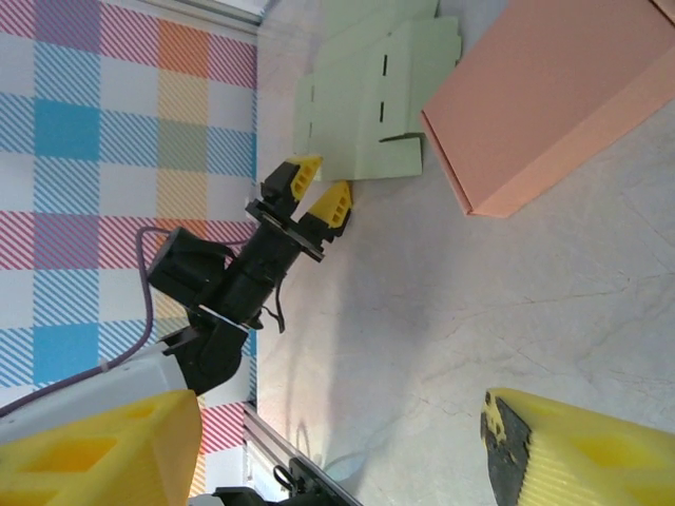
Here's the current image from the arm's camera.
If I'm looking through this camera, how far away is the pink box at column 560, row 95, in millimeters?
Answer: 241
So how far away from us is the surface at column 459, row 78 in this picture, in millimeters?
Answer: 304
Tell me which of the surface at column 347, row 23 and the surface at column 532, row 406 is more distant from the lens.
Answer: surface at column 347, row 23
